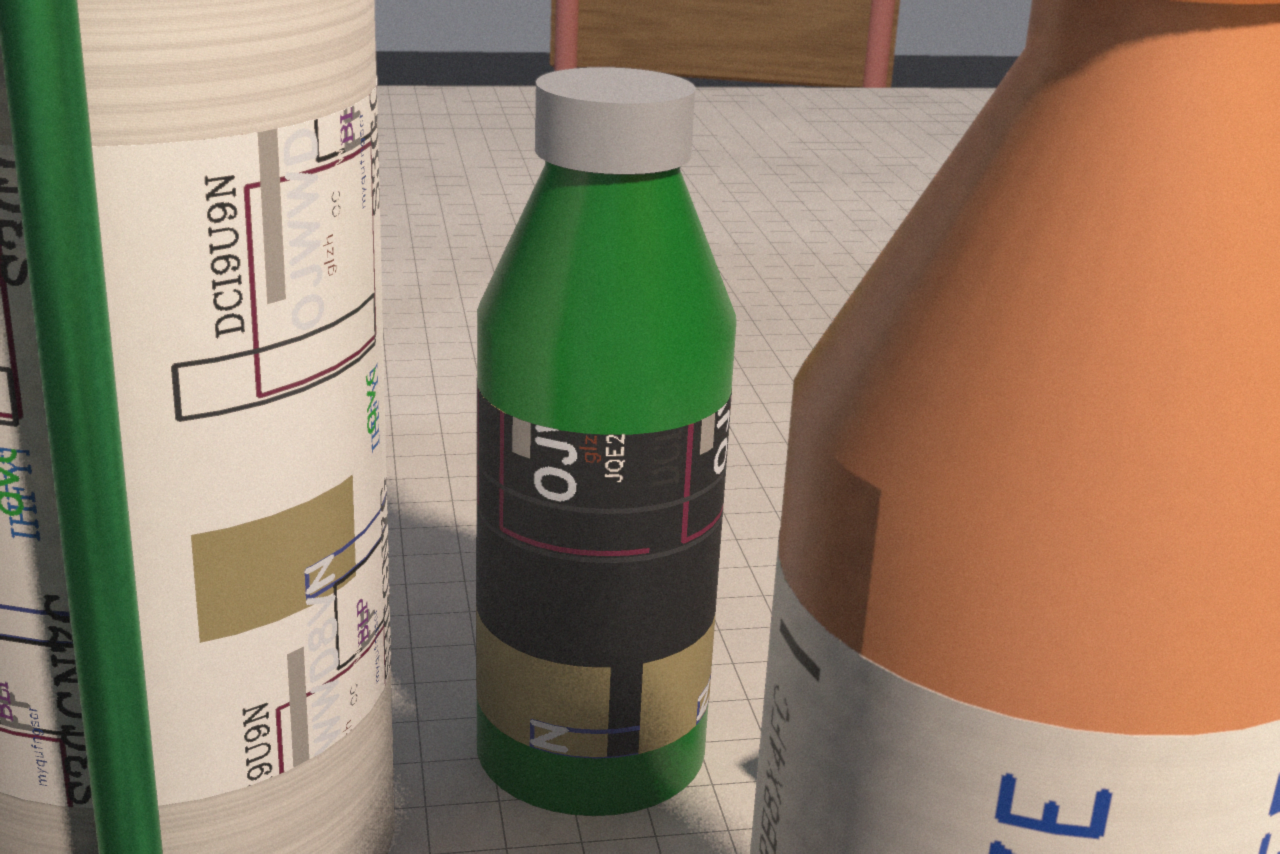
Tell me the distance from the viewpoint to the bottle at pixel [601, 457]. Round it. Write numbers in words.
thirty centimetres

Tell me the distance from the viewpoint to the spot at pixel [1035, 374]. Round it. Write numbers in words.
sixteen centimetres

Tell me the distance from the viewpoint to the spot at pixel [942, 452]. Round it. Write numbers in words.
sixteen centimetres

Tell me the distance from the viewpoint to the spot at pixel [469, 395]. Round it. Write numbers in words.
fifty-four centimetres

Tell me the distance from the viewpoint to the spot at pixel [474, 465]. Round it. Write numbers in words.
forty-nine centimetres

